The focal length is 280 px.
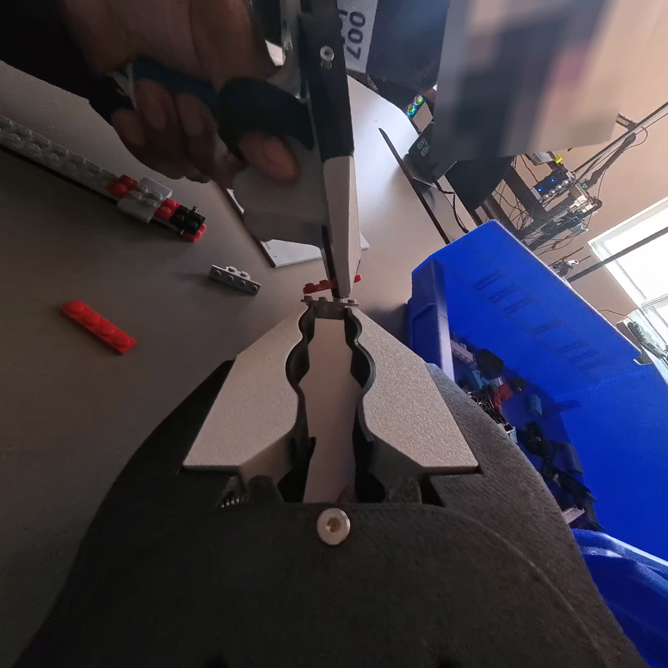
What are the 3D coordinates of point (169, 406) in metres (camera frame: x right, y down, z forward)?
(-0.079, 0.035, 0.135)

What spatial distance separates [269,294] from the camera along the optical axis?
7.82 inches

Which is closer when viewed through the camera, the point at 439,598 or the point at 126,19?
the point at 439,598

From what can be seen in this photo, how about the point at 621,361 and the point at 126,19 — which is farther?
the point at 621,361

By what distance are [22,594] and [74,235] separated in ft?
0.494

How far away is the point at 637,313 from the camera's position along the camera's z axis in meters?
2.476

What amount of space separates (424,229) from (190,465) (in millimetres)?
418

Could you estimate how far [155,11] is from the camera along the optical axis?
0.115m

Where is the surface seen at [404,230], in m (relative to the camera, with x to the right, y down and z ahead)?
(0.091, -0.134, 0.365)

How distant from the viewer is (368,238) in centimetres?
30.9

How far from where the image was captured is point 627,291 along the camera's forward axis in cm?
276.5

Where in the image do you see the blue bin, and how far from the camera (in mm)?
[542, 307], 272 mm

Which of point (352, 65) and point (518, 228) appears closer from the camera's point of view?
point (352, 65)

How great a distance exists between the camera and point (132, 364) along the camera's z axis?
0.441ft

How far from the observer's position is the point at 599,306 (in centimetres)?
293.0

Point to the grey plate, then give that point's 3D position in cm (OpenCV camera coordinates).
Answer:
(329, 303), at (-0.2, -1.6, 14.9)

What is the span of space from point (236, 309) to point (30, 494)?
11.6 centimetres

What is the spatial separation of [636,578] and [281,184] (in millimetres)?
211

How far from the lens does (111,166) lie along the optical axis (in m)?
0.177
